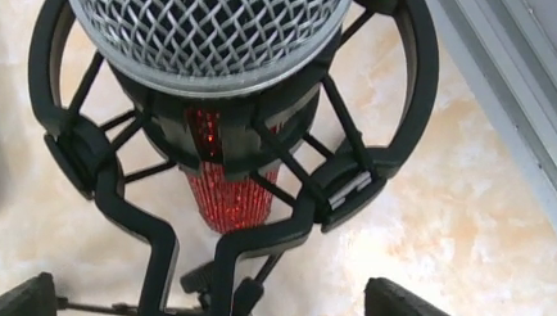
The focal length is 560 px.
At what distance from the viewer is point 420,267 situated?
0.979 ft

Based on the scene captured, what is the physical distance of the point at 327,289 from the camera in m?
0.296

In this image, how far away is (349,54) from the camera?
1.048ft

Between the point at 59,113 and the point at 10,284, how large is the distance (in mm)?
213

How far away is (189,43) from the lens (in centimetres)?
9.4

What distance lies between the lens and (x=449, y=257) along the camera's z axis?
0.982ft

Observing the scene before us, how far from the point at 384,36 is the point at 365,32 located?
0.011 metres

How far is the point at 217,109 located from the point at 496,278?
0.236 metres

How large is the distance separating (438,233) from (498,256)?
33mm

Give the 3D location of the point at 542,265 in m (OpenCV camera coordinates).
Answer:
(0.137, 0.057, 0.299)

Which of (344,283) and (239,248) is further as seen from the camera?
(344,283)

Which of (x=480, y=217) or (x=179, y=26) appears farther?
(x=480, y=217)

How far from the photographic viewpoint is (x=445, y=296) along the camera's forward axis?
11.64 inches

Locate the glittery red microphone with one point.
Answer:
(226, 189)

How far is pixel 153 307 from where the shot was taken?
113 millimetres

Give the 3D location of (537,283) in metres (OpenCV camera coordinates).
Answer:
(0.134, 0.066, 0.297)

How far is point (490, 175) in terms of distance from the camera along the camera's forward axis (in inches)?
12.10

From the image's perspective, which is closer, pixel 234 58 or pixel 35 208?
pixel 234 58
